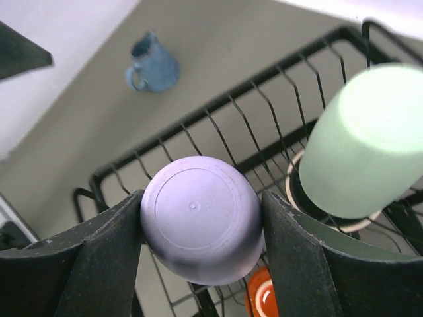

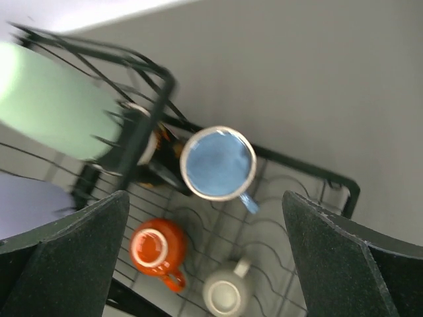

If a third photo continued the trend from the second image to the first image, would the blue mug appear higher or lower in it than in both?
Higher.
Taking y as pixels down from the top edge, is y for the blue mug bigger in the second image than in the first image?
Yes.
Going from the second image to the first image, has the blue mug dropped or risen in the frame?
Risen.
